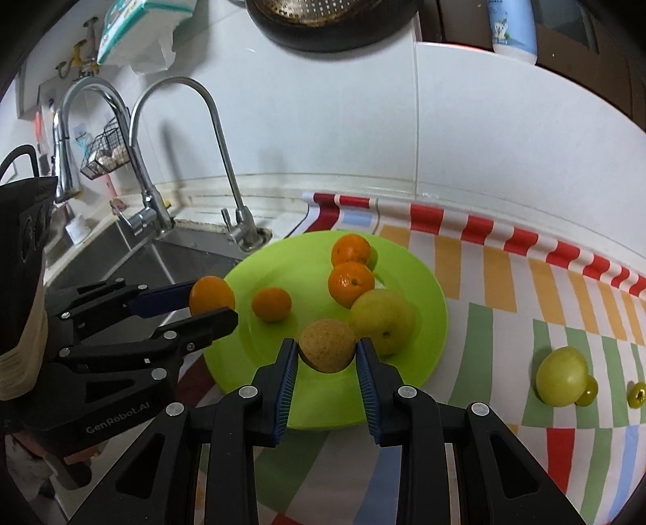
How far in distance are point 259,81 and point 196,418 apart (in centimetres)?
39.3

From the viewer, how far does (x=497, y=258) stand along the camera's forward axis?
0.259 meters

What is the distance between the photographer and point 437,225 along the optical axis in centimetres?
29.7

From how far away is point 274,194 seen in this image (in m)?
0.388

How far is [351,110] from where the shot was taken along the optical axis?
0.262 m

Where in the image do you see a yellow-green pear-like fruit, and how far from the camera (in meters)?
(382, 319), 0.165 meters

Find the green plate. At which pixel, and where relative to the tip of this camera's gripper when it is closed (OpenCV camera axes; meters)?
(428, 355), offset (0.074, 0.021, 0.038)

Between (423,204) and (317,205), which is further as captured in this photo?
(317,205)

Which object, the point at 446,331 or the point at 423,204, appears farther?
the point at 423,204

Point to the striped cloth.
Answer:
[505,283]

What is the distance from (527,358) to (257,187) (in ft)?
1.455

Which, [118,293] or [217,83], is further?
[217,83]

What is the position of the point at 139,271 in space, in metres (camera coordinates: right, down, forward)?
(-0.350, -0.011, 0.369)

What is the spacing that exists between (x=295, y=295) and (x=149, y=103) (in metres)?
0.568

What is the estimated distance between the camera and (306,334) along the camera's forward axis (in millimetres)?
118

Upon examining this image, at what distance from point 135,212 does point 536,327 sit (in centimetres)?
95.1

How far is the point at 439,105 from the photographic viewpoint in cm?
21.3

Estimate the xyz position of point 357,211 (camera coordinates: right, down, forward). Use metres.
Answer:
(0.044, -0.094, 0.339)

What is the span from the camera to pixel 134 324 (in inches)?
10.68

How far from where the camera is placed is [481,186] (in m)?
0.255
